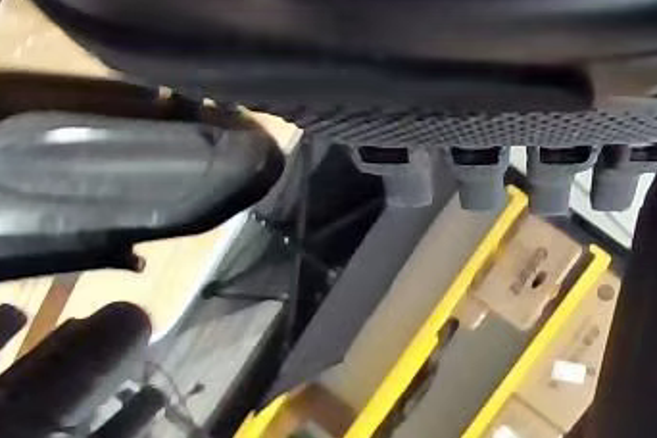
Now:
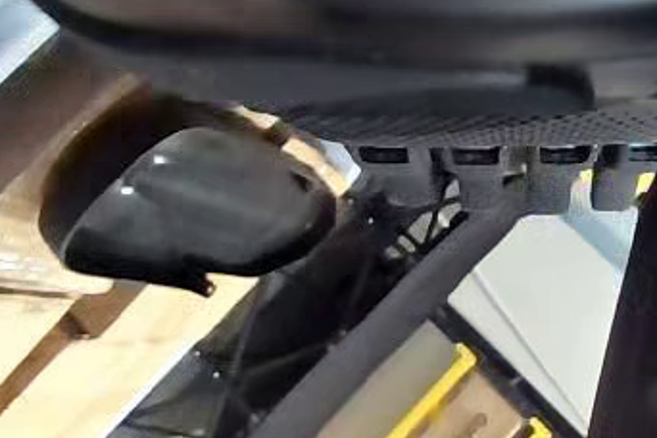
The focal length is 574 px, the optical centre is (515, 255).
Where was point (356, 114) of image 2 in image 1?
on the gripper
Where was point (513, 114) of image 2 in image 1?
on the gripper
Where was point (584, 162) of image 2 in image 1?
on the gripper
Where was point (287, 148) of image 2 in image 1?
out of view
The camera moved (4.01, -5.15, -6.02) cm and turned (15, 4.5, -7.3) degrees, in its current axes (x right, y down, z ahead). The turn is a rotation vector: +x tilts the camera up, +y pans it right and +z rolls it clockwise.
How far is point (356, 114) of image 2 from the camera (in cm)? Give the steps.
Match in image 1: it moves with the camera, so can't triangulate
Depth ≈ 6.7 cm
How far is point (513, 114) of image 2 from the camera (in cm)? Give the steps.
Match in image 1: it moves with the camera, so can't triangulate
Depth ≈ 6.8 cm
